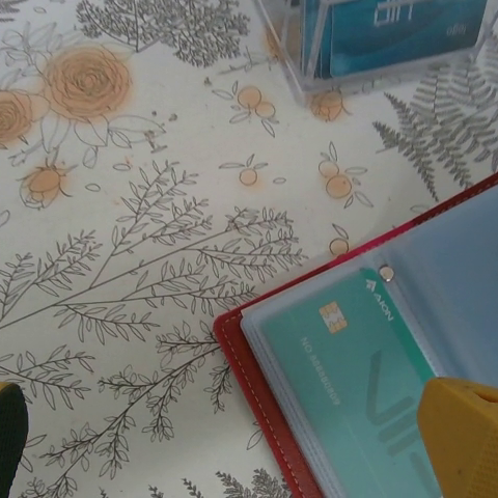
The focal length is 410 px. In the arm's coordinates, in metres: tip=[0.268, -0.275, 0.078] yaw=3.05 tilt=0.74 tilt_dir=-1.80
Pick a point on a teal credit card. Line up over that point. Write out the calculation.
Teal credit card: at (354, 365)
Where the gripper would land: (200, 388)
Error right in the picture: about 0.060 m
Error up in the picture: about 0.007 m
Picture right, in the arm's axes = (cos(yaw), sin(yaw)) = (cos(3.05), sin(3.05)) = (-0.996, 0.091)
Picture up, in the arm's axes = (-sin(yaw), cos(yaw)) = (-0.091, -0.996)
Move = error right * picture right + error up * picture up = 0.060 * (-0.996, 0.091) + 0.007 * (-0.091, -0.996) = (-0.060, -0.002) m
Goal = tip + move = (0.268, -0.275) + (-0.060, -0.002) = (0.208, -0.277) m
Distance to move = sqrt((-0.060)^2 + (-0.002)^2) = 0.060 m
Already lined up (within 0.02 m)? 0.060 >= 0.02, so no
